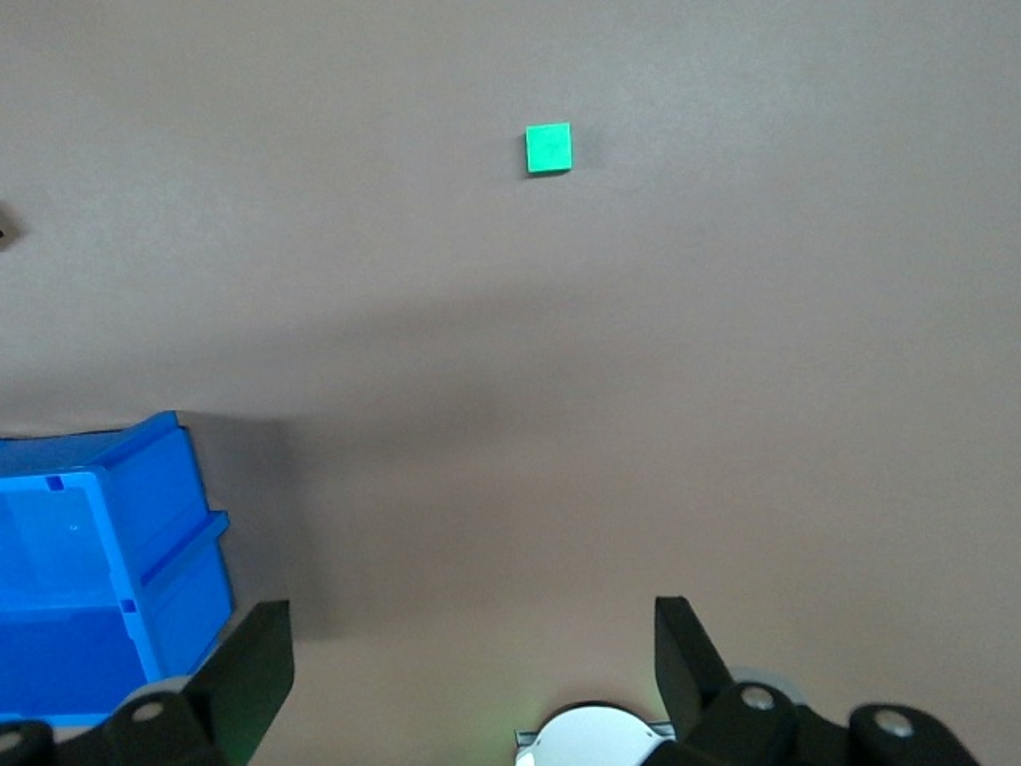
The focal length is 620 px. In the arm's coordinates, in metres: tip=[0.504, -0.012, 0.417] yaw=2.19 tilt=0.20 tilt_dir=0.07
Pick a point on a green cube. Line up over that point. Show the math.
Green cube: at (547, 142)
Where the gripper would land: (545, 321)
Gap right in the picture ≈ 0.002 m
Gap up in the picture ≈ 0.152 m
Picture right, in the arm's axes = (cos(yaw), sin(yaw)) = (cos(2.19), sin(2.19)) = (-0.580, 0.814)
Picture up, in the arm's axes = (-sin(yaw), cos(yaw)) = (-0.814, -0.580)
Move = gap right × picture right + gap up × picture up = 0.002 × (-0.580, 0.814) + 0.152 × (-0.814, -0.580) = (-0.125, -0.087) m
Goal = tip + move = (0.504, -0.012) + (-0.125, -0.087) = (0.379, -0.099) m
Length of the move = √((-0.125)² + (-0.087)²) = 0.152 m
Already lined up (within 0.02 m)? 0.152 ≥ 0.02, so no
